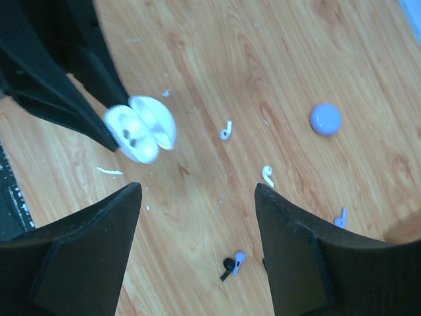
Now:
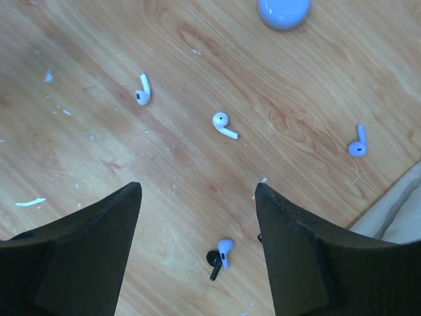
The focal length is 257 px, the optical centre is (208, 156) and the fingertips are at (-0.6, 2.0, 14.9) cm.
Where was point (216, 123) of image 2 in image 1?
[264, 171]
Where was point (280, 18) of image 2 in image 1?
[320, 126]
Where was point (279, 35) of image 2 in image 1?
[315, 135]
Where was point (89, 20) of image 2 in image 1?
[209, 73]
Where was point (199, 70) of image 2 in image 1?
[264, 134]
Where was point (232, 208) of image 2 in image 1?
[252, 232]
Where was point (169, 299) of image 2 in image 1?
[182, 287]
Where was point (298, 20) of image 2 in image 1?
[329, 133]
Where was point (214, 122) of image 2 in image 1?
[263, 170]
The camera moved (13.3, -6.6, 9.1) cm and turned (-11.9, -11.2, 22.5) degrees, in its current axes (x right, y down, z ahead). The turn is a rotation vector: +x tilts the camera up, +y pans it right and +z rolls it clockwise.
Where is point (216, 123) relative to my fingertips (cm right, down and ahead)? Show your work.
Match in image 1: (264, 171)
Lens distortion: small
With the camera's turn undone = (264, 171) rotated by (11.9, 11.2, -22.5) degrees = (311, 83)
Parallax in x = 311 - 216 = 95 px
Pixels from centre = 311 - 208 = 103 px
Depth = (focal length * move right - pixels from centre * move ahead) / parallax = (257 * 13.3 - 103 * 9.1) / 95 = (3418.1 - 937.3) / 95 = 2480.8 / 95 = 26.1 cm
Right of the camera = (x - centre x) * depth / focal length = (216 - 208) * 26.1 / 257 = 0.8 cm
Down from the camera = (y - centre y) * depth / focal length = (123 - 156) * 26.1 / 257 = -3.4 cm
Offset = (right, down, depth) - fingertips = (0.8, -3.4, 26.1) - (-0.6, 2.0, 14.9) = (1.4, -5.4, 11.2) cm
Is that point where the fingertips would close? no
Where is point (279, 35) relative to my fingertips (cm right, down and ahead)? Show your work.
Match in image 1: (315, 135)
Lens distortion: small
With the camera's turn undone = (315, 135) rotated by (11.9, 11.2, -22.5) degrees = (357, 17)
Parallax in x = 357 - 279 = 78 px
Pixels from centre = 357 - 208 = 149 px
Depth = (focal length * move right - pixels from centre * move ahead) / parallax = (257 * 13.3 - 149 * 9.1) / 78 = (3418.1 - 1355.9) / 78 = 2062.2 / 78 = 26.4 cm
Right of the camera = (x - centre x) * depth / focal length = (279 - 208) * 26.4 / 257 = 7.3 cm
Down from the camera = (y - centre y) * depth / focal length = (35 - 156) * 26.4 / 257 = -12.4 cm
Offset = (right, down, depth) - fingertips = (7.3, -12.4, 26.4) - (-0.6, 2.0, 14.9) = (7.9, -14.4, 11.5) cm
Is that point where the fingertips would close? no
